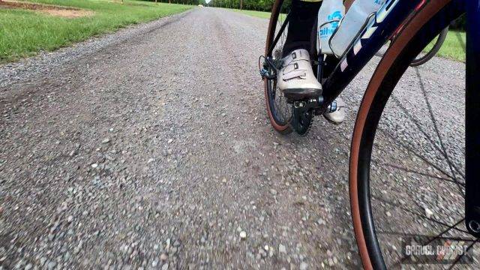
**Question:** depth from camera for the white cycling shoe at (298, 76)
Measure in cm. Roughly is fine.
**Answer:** 96

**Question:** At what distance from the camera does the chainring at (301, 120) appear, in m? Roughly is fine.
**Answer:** 1.01

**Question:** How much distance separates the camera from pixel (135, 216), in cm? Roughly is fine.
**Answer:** 82

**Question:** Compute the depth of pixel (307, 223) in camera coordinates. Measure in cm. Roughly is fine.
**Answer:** 82

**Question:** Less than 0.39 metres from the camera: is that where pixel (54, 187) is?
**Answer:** No

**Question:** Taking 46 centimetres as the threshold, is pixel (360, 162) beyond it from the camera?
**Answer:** Yes

